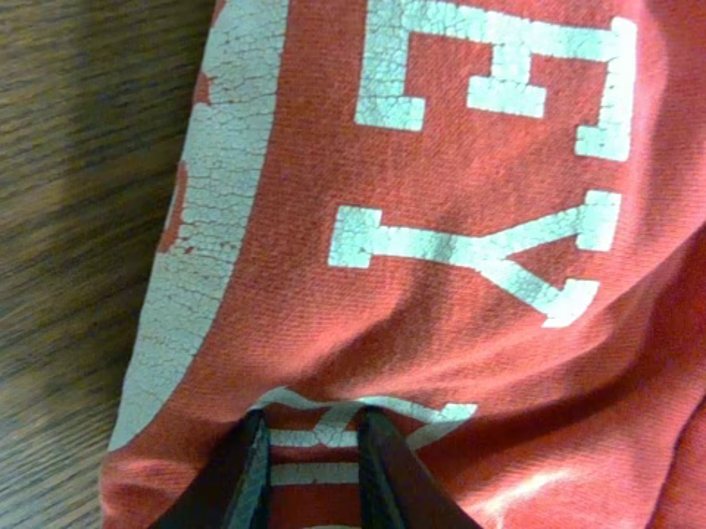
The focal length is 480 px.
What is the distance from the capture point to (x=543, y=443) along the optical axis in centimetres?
9.8

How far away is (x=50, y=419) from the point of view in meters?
0.085

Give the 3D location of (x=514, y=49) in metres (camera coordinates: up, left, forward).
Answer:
(0.033, -0.024, 0.074)

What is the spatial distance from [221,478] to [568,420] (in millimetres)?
73

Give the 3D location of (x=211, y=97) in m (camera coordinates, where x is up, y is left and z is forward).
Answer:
(0.025, 0.022, 0.071)

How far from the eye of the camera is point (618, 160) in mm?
82

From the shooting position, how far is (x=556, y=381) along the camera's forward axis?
3.90 inches

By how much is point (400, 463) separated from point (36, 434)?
0.068 m

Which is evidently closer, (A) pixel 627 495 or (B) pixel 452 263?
(B) pixel 452 263

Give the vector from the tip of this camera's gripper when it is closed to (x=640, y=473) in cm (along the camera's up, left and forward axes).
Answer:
(-1.1, -6.9, 1.1)

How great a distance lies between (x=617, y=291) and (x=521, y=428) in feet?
0.108

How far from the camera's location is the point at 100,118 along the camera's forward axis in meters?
0.084

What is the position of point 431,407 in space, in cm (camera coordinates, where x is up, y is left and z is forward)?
(-2.7, -1.4, 9.0)

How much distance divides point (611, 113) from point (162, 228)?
8.2 cm

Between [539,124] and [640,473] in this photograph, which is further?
[640,473]

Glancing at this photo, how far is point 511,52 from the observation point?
0.243ft

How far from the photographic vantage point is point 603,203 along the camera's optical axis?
81 mm

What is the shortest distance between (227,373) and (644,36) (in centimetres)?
9.0

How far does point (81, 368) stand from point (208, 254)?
40mm

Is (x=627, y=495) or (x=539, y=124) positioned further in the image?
(x=627, y=495)

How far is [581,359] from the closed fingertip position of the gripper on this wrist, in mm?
57

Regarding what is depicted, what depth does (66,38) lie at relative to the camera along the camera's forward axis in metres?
0.080

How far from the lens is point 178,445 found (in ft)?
0.260

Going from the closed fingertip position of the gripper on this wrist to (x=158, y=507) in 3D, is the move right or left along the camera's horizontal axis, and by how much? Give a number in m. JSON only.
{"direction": "left", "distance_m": 0.027}
